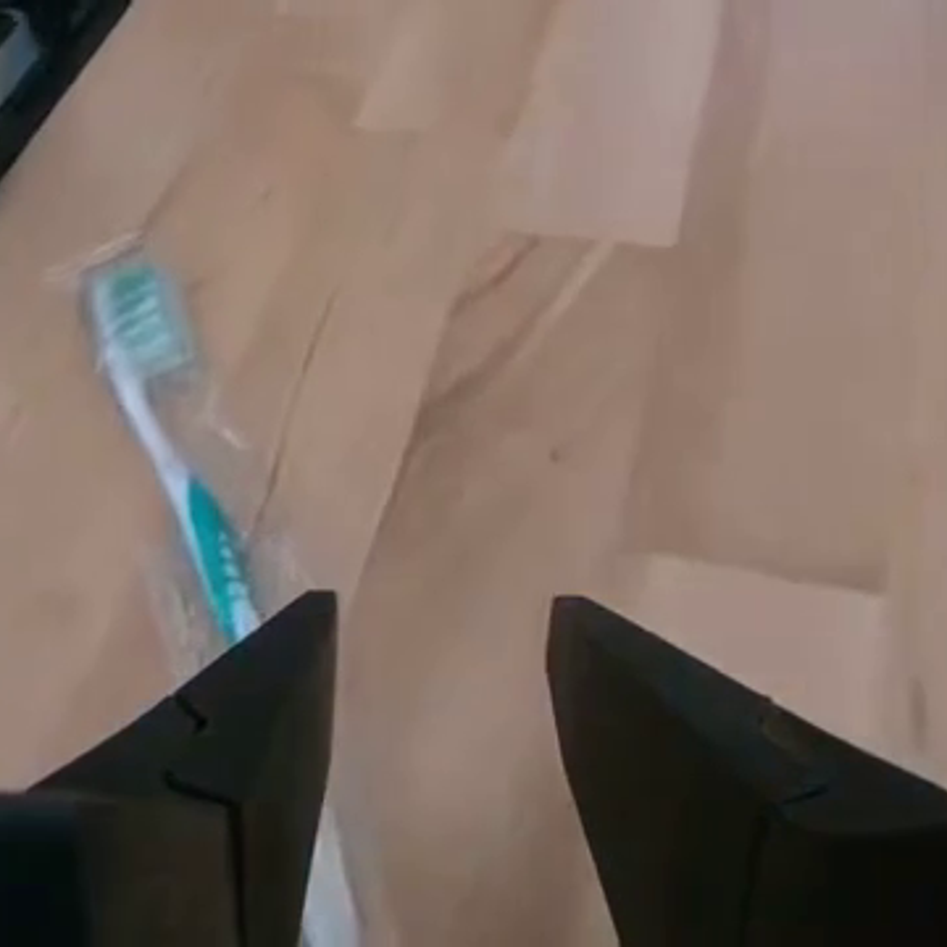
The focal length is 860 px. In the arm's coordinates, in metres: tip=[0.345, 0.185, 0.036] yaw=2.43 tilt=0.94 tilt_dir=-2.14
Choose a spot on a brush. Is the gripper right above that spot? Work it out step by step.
Brush: at (182, 474)
Where the gripper would land: (487, 729)
Gap right in the picture ≈ -0.062 m
Gap up in the picture ≈ 0.057 m
Picture right, in the arm's axes = (cos(yaw), sin(yaw)) = (cos(2.43), sin(2.43)) = (-0.757, 0.653)
Picture up, in the arm's axes = (-sin(yaw), cos(yaw)) = (-0.653, -0.757)
Move = gap right × picture right + gap up × picture up = -0.062 × (-0.757, 0.653) + 0.057 × (-0.653, -0.757) = (0.010, -0.084) m
Goal = tip + move = (0.345, 0.185) + (0.010, -0.084) = (0.355, 0.101) m
Distance to move = √(0.010² + (-0.084)²) = 0.085 m
Lined up (within 0.02 m)? 0.085 ≥ 0.02, so no
